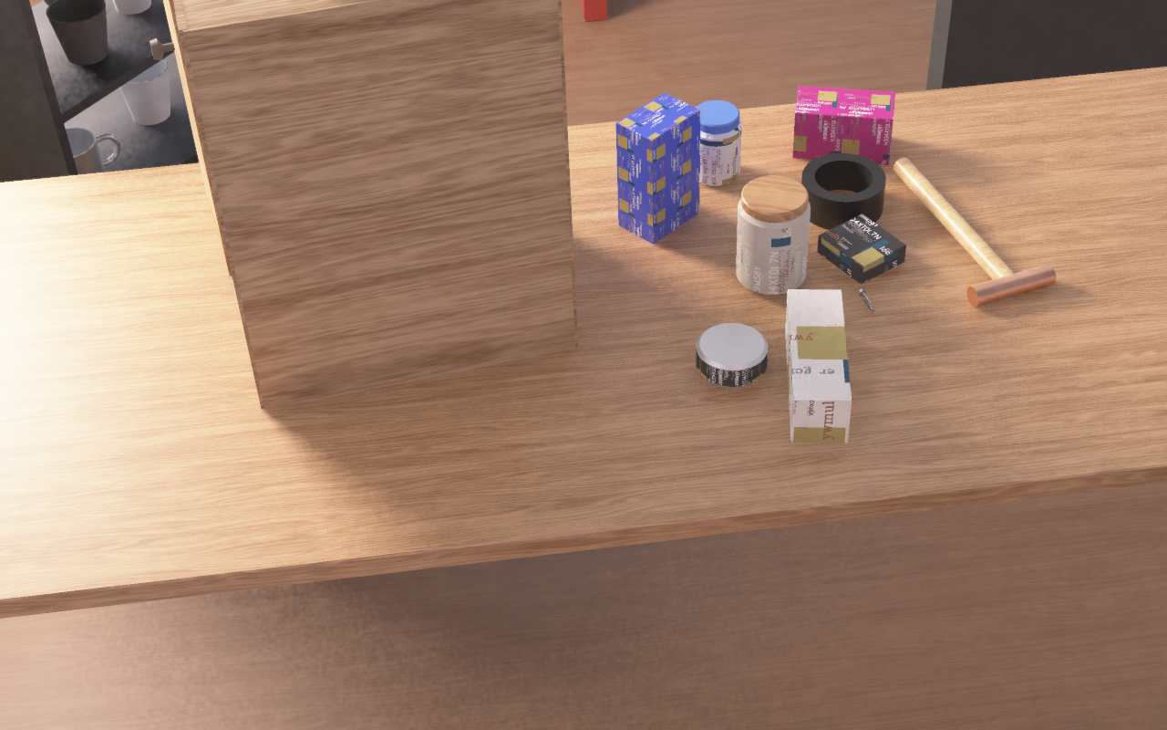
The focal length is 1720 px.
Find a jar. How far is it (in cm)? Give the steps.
Pixel: (719, 142)
Edges: (717, 101), (723, 185)
Size in pixels = √((723 - 717)² + (185 - 101)²) = 84 px
Real size ≈ 11.2 cm
Distance = focal length × real size / size in pixels = 1720 × 11.2 / 84 = 229.3 cm
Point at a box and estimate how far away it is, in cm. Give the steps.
Pixel: (658, 167)
Edges: (658, 97), (658, 240)
Size in pixels = 240 - 97 = 143 px
Real size ≈ 18.5 cm
Distance = focal length × real size / size in pixels = 1720 × 18.5 / 143 = 222.5 cm
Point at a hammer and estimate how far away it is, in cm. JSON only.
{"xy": [975, 245], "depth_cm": 217.6}
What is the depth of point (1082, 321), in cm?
209.5
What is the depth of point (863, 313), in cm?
212.0
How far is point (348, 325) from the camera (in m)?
1.977
